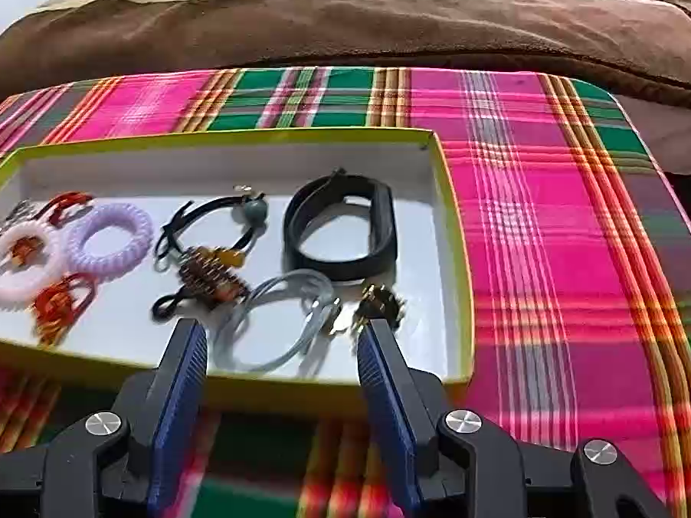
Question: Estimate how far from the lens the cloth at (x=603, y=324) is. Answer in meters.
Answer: 0.172 meters

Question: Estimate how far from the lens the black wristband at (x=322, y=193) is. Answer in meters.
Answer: 0.243 meters

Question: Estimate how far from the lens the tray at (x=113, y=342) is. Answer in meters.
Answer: 0.203 meters

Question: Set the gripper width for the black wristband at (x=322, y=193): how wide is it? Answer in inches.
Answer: 2.1 inches

